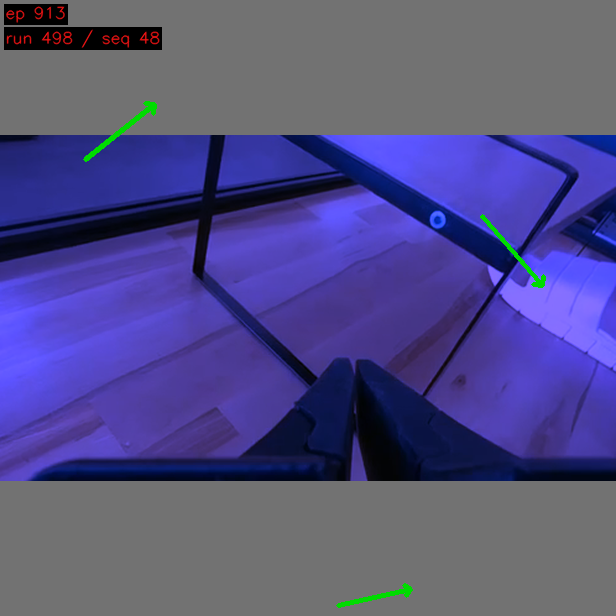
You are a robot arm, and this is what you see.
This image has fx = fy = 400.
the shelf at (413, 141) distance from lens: 10.4 inches
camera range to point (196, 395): 9.9 inches
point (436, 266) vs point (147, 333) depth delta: 6.2 inches
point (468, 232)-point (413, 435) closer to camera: point (413, 435)
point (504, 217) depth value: 7.8 inches
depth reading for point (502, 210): 8.0 inches
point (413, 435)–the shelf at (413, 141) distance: 9.7 inches
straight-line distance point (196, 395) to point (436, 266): 11.9 inches
